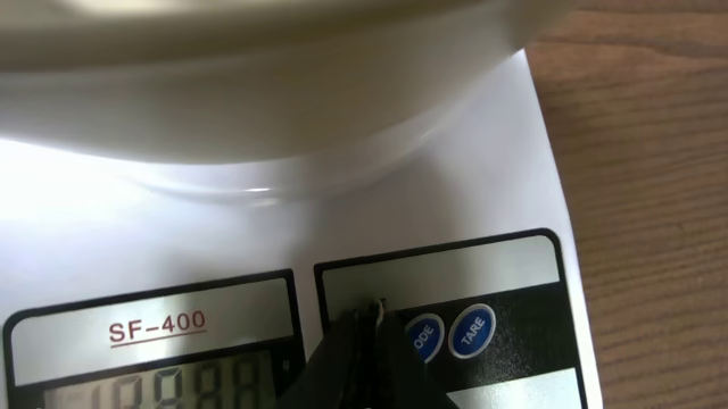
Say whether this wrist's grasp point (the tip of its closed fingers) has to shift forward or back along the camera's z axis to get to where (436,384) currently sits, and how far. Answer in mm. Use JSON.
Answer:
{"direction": "back", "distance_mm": 35}

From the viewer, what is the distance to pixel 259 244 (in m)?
0.094

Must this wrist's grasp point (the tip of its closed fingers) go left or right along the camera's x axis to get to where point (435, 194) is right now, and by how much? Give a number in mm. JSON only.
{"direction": "right", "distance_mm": 19}

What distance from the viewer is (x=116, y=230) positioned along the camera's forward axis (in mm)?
91

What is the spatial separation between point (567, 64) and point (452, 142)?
6.9 cm

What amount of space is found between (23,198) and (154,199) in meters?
0.031

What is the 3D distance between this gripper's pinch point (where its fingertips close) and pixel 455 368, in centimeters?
2.5

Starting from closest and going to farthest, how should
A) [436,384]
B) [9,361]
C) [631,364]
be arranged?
[436,384] → [9,361] → [631,364]

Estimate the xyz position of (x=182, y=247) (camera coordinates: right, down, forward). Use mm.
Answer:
(-46, 11, 92)

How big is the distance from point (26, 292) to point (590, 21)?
196mm

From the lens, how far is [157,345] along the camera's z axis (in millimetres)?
88

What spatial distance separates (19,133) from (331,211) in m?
0.076

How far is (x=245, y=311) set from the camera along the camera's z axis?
9.1cm

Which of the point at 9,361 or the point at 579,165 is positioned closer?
the point at 9,361

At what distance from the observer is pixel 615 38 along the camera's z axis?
139 mm

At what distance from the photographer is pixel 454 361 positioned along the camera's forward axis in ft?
0.313

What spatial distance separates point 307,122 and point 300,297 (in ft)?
0.146

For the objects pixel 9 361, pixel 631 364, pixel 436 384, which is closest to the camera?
pixel 436 384

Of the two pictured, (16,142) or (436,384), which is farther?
(16,142)

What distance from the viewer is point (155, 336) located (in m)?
0.088

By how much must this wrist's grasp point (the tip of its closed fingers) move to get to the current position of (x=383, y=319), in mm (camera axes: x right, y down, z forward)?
(5, -7, -9)

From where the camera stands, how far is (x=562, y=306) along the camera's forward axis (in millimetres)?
101

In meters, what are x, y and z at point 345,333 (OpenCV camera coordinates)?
(-0.005, 0.028, 0.080)

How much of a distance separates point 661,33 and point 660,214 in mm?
72

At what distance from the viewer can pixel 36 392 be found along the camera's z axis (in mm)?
84

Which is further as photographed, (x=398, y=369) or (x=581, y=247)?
(x=581, y=247)

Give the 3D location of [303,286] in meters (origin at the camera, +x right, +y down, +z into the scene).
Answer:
(-0.016, 0.021, 0.093)
